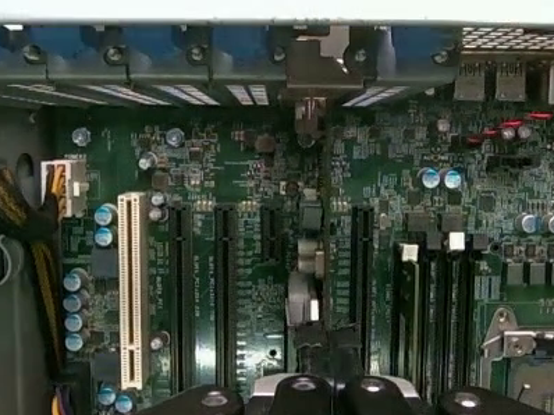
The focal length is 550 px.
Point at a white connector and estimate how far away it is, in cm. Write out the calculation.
Position in the image: (75, 167)
Opposite edges: (64, 159), (64, 216)
Size in pixels = 216 - 159 = 57 px
True size ≈ 2.3 cm
Depth = focal length · true size / size in pixels = 550 · 2.3 / 57 = 22.2 cm
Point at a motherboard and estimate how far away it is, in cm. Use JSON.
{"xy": [483, 255], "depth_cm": 25.1}
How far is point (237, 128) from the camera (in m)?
0.246
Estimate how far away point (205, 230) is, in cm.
24.7
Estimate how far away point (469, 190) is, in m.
0.250
